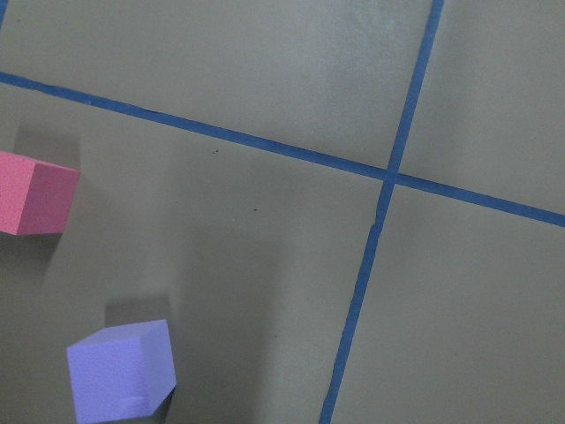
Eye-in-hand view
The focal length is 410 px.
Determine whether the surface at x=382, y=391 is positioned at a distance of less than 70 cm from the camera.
yes

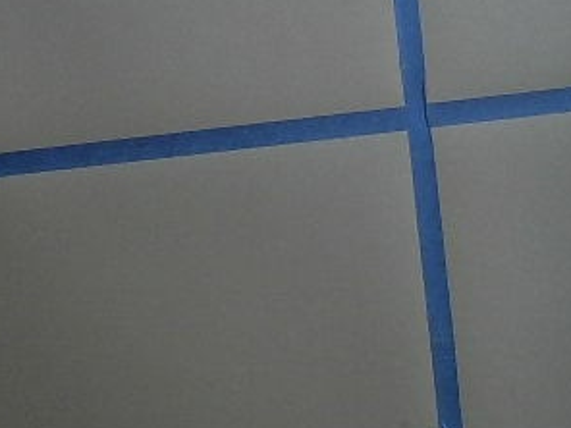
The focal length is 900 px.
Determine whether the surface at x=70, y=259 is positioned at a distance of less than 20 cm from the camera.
no

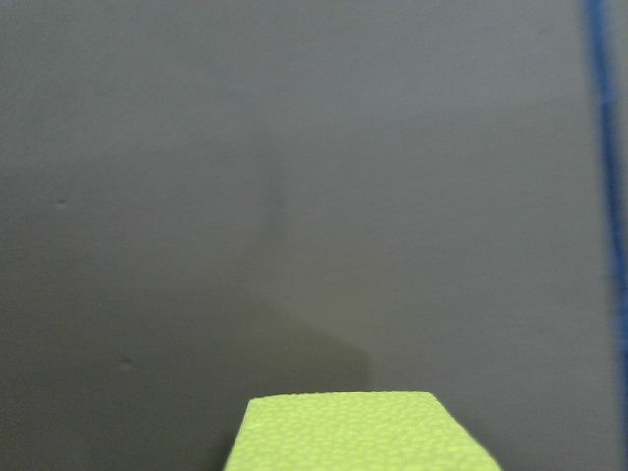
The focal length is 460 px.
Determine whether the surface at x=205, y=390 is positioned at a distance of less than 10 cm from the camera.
no

